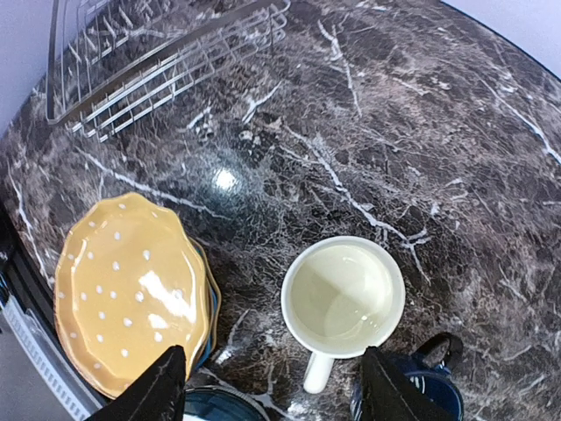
Query: Gripper-to-dark blue mug seen at (431, 381) alignment offset, please. Measure in meters.
Result: 0.122 m to the right, 0.110 m down
Query: left/right distance from the fingertips to the cream bird plate seen at (131, 293)
Measure in meters.
Result: 0.133 m to the left
Query: Would the gripper still be short of the dark blue mug seen at (431, 381) after advancing 0.02 m in the direction it points? Reply YES or NO.
Result: YES
Query: In the direction the gripper is pointing, how far off is the cream bird plate seen at (131, 293), in meters?
Result: 0.133 m
